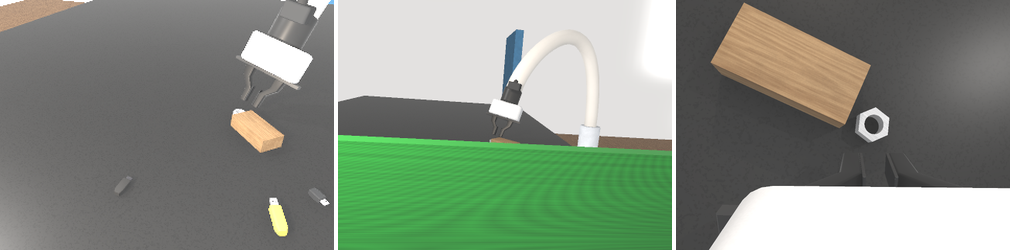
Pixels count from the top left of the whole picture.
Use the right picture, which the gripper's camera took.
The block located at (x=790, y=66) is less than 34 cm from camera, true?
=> Yep.
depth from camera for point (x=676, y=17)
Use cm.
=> 16.5 cm.
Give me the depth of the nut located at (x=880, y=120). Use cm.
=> 17.3 cm.
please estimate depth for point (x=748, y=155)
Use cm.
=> 16.3 cm.
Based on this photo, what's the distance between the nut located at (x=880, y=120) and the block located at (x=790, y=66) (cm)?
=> 6.6 cm.
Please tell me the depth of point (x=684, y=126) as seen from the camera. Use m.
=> 0.159 m.
